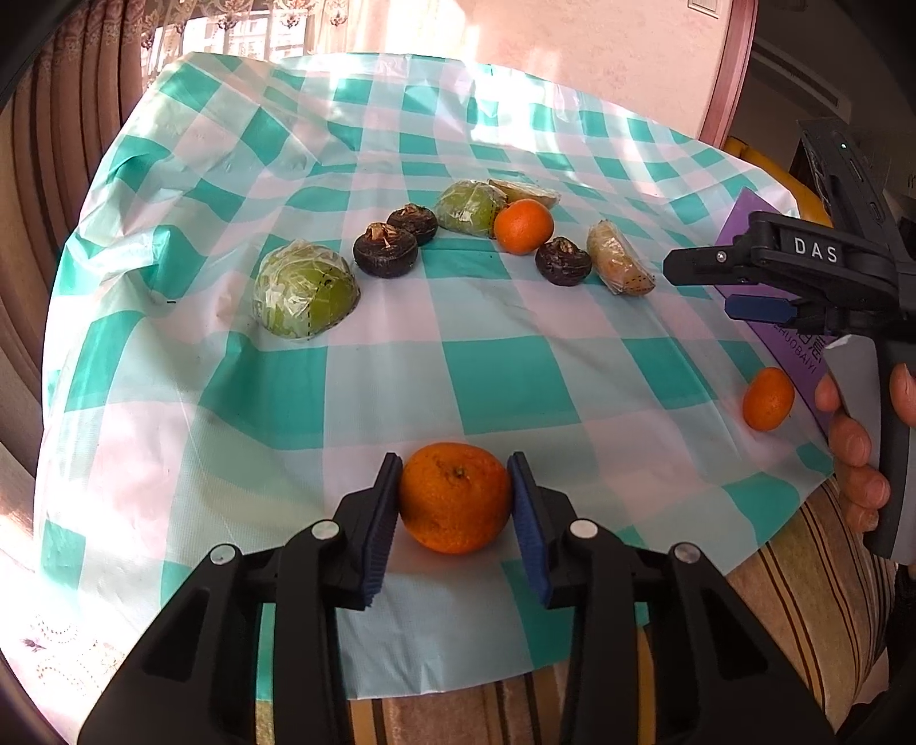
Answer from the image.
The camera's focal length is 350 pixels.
The orange at <456, 490>: how wide? Answer in inches. Digits only.
1.3

Tell me which of the green fruit at <307, 288> and the orange at <456, 490> sits nearer to the lens.
orange

How far away does the teal-and-white checked cloth sit from the point where this was shot? Answer in inches. Digits only.
3.8

